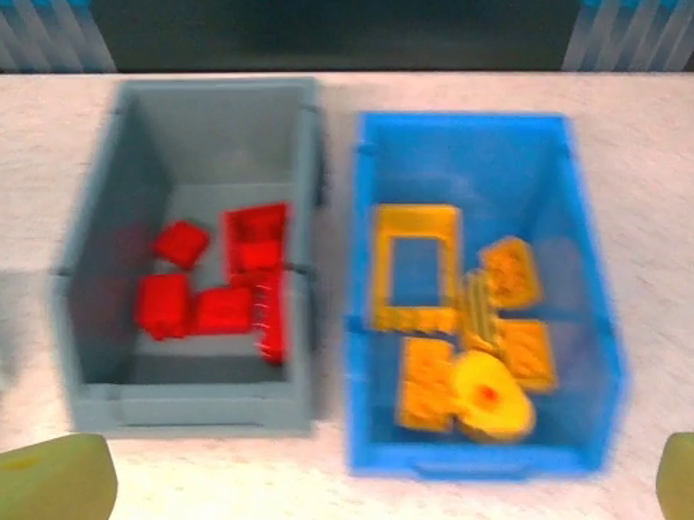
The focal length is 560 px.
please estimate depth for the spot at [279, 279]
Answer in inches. The spot at [279, 279] sits about 16.4 inches away.
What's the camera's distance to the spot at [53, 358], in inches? Looks like 17.1 inches.
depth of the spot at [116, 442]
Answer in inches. Around 15.6 inches.
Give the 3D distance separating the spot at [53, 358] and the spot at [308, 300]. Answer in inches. My estimate is 9.1 inches.
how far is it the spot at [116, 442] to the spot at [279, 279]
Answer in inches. Somewhere around 6.4 inches.
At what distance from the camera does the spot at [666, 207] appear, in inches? Estimated at 18.9 inches.
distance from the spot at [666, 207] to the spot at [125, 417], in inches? roughly 18.5 inches
